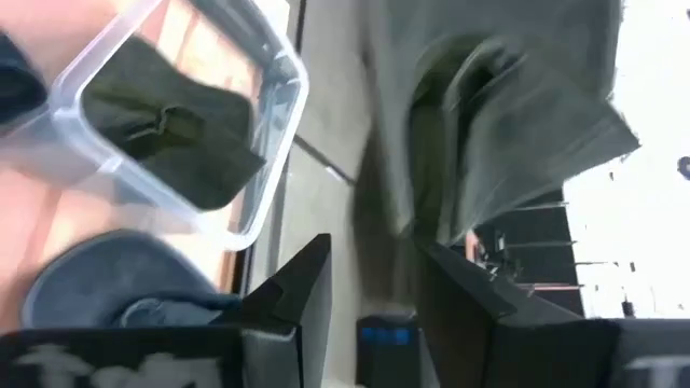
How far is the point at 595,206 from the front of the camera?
3.41m

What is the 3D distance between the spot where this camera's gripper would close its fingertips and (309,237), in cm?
213.3

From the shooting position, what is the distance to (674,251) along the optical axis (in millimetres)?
3056

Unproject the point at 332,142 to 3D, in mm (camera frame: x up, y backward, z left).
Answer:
(363, -2624, 82)

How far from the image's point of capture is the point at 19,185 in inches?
11.44

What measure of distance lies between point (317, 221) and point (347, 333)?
0.85m

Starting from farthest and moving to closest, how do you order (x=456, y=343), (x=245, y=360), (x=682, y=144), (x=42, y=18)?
(x=682, y=144)
(x=42, y=18)
(x=456, y=343)
(x=245, y=360)

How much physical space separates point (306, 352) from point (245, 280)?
45.6 cm

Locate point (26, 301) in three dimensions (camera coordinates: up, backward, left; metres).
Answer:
(-0.085, -0.269, 0.245)

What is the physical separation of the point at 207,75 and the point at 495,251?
113.54 inches

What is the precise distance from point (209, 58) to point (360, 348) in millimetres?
2446

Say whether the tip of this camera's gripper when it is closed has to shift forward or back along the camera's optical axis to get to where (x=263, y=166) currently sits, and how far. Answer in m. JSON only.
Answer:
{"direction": "forward", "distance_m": 0.240}

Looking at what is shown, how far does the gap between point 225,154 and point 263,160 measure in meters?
0.04

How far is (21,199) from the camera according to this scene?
0.29 meters

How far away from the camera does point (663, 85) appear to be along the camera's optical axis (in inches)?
122.05

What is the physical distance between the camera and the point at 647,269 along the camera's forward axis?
3159 millimetres

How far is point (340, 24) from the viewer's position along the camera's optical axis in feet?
9.92

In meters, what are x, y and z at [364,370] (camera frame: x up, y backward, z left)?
(-1.266, -2.472, -0.151)

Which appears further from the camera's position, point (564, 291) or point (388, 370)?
point (564, 291)

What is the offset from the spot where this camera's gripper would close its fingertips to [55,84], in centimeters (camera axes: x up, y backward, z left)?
(8.0, -9.2, 17.8)

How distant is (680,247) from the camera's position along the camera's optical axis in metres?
3.03

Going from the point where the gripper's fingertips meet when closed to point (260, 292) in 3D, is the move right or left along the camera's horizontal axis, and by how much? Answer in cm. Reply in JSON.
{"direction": "left", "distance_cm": 2.6}

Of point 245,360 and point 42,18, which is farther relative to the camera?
point 42,18

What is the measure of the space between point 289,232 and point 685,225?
11.253 ft

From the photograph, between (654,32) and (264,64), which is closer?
(264,64)

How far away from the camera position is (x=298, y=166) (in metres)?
2.18

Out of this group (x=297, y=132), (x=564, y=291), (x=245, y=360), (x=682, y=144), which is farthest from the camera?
(x=564, y=291)
